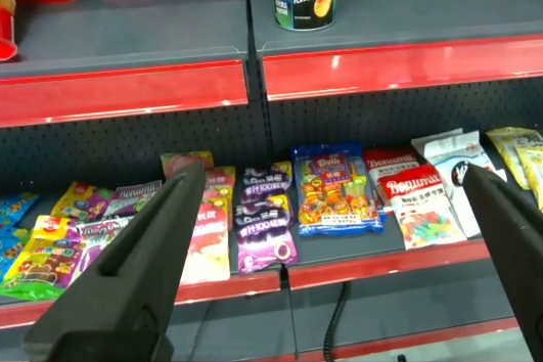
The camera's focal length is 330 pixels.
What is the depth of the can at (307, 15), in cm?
34.1
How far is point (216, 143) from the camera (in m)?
0.737
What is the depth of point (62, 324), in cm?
6.4
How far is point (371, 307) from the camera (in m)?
0.976
